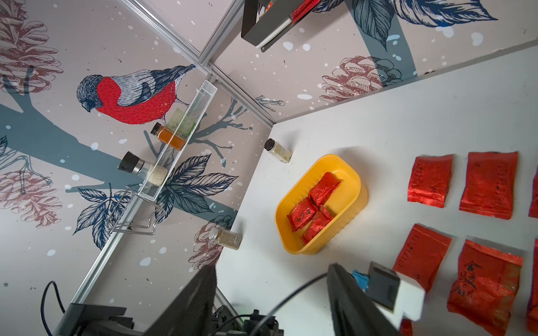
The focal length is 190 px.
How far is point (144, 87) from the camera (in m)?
0.697
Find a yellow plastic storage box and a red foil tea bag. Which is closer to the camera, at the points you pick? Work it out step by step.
Yellow plastic storage box: at (331, 162), depth ≈ 51.6 cm
Red foil tea bag: at (432, 168), depth ≈ 35.6 cm
Comparison: 35.6 < 51.6
Answer: red foil tea bag
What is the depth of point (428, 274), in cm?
30.1
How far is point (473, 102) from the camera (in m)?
0.375
